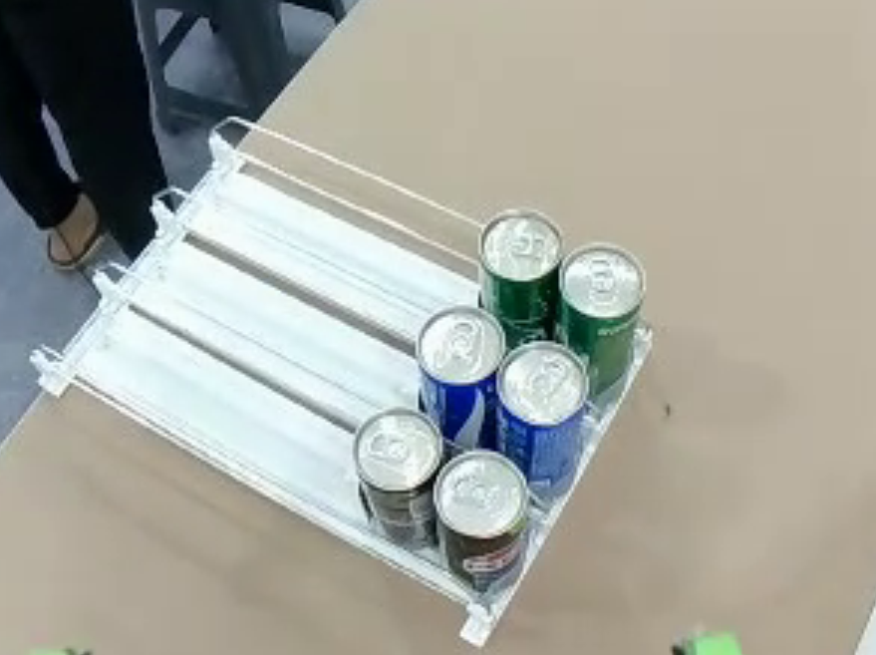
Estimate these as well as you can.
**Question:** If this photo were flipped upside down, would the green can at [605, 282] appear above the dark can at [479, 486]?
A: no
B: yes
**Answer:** A

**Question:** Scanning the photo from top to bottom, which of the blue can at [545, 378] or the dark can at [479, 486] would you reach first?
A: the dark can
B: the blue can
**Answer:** B

